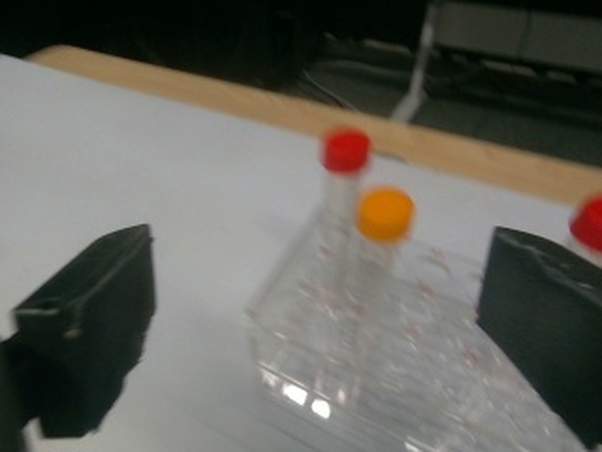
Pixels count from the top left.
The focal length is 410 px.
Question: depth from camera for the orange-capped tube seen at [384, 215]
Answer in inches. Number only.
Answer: 5.8

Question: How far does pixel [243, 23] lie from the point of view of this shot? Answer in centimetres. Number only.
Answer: 144.1

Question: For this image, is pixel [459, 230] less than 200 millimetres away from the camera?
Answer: No

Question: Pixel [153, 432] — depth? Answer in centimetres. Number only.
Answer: 20.5

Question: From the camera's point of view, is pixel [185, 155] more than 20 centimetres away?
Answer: Yes

